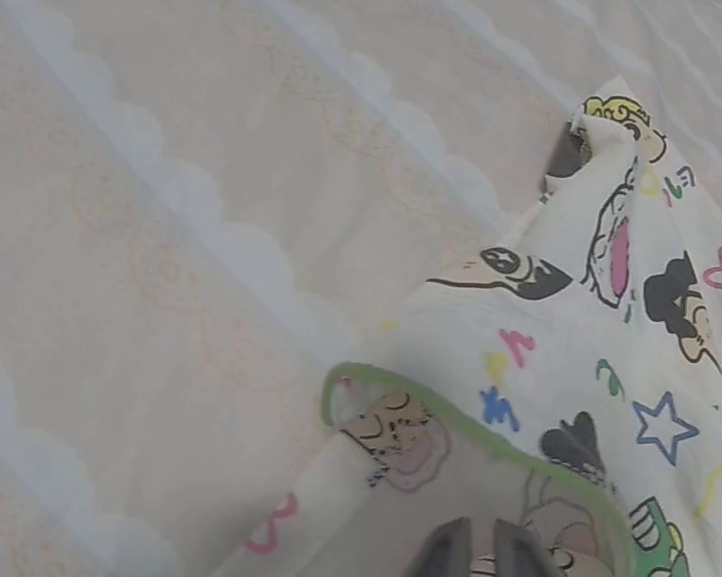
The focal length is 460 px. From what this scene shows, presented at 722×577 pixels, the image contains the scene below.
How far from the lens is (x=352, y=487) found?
0.118 meters

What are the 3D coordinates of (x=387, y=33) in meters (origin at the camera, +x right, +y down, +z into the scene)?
(0.007, -0.103, 0.175)

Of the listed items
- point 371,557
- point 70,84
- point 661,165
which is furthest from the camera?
point 661,165

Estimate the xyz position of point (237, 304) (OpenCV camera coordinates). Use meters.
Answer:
(-0.034, 0.004, 0.128)

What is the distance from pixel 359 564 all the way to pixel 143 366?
0.244ft

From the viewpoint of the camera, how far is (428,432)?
0.414 ft

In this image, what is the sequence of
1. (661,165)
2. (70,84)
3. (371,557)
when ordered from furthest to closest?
(661,165)
(70,84)
(371,557)

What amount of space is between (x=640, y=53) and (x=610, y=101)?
0.297 ft

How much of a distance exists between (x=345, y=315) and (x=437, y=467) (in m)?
0.050

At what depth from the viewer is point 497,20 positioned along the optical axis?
198 mm

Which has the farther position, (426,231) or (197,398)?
(426,231)

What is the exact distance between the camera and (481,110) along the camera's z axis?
173 mm

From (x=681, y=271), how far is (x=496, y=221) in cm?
8.6

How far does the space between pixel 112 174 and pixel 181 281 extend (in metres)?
0.040

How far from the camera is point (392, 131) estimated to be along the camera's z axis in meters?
0.159

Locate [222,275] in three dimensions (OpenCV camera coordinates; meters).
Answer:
(-0.038, -0.003, 0.130)

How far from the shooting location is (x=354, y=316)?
132 mm

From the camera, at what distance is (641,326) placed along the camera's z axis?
0.486 ft

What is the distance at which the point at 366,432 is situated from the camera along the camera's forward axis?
123 mm

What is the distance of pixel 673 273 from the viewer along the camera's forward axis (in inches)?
6.30

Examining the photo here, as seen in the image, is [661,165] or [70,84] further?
[661,165]

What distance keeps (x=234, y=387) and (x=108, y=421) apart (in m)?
0.033
